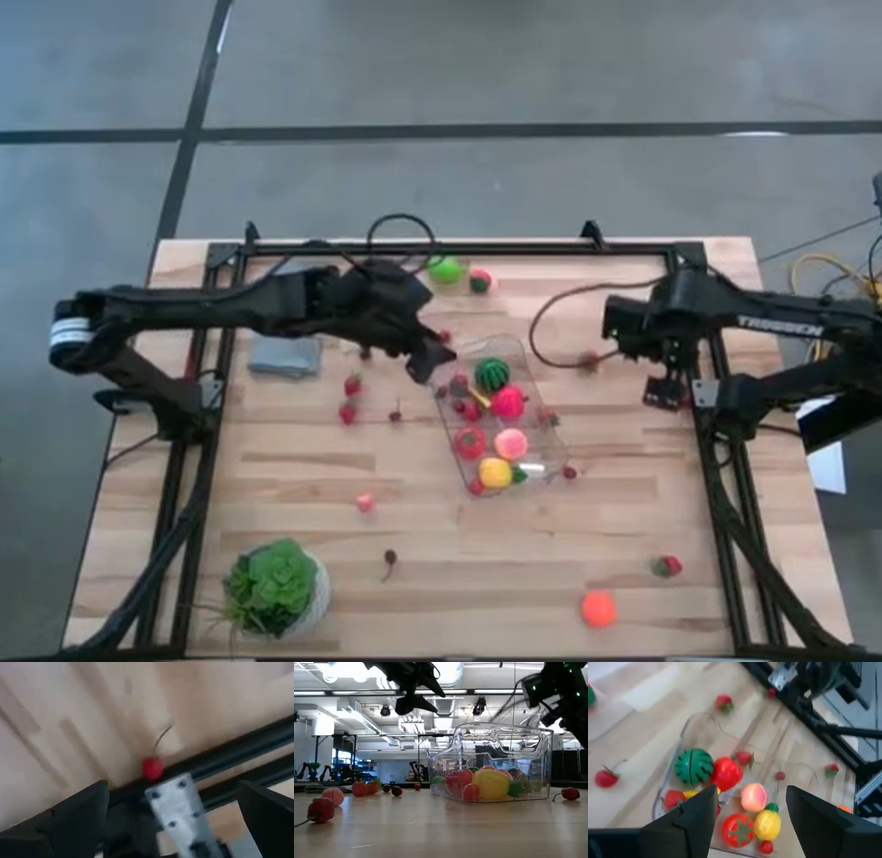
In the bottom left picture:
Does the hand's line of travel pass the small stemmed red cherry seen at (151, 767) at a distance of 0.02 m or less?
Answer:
no
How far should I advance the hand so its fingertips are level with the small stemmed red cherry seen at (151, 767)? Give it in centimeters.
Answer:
10.4 cm
